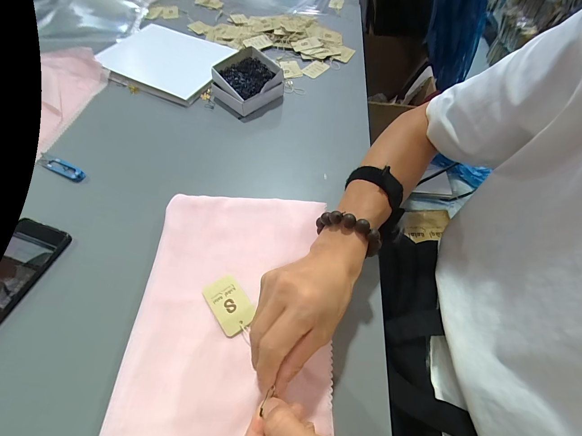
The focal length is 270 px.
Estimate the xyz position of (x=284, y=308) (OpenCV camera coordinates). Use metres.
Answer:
(-0.005, 0.073, 0.221)

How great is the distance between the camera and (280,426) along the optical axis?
18.8cm

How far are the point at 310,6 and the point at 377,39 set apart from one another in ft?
1.170

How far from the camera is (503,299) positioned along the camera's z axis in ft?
0.954

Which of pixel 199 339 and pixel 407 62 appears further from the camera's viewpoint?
pixel 407 62

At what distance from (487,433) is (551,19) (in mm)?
1865

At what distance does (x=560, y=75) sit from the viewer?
8.60 inches

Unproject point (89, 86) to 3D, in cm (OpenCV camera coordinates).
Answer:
(-40.6, -26.7, 55.3)

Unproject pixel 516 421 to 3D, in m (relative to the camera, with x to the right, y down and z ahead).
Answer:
(0.208, 0.189, 0.253)

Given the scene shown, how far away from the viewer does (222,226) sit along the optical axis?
368 millimetres

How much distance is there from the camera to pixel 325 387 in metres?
0.270

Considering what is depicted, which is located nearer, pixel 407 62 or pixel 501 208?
pixel 501 208

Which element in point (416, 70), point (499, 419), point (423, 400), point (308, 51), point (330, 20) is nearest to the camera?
point (499, 419)

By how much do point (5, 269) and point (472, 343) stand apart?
22.26 inches

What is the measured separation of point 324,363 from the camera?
283 mm

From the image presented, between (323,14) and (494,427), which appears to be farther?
(323,14)

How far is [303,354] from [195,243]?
199 mm

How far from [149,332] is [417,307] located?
1.132 ft

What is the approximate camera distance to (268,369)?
0.691ft

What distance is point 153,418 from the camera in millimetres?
258

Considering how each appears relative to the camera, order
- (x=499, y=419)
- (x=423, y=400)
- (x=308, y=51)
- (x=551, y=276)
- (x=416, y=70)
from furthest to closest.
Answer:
(x=416, y=70) → (x=308, y=51) → (x=423, y=400) → (x=499, y=419) → (x=551, y=276)

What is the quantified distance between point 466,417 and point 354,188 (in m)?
0.287

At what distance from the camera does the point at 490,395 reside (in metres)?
0.274
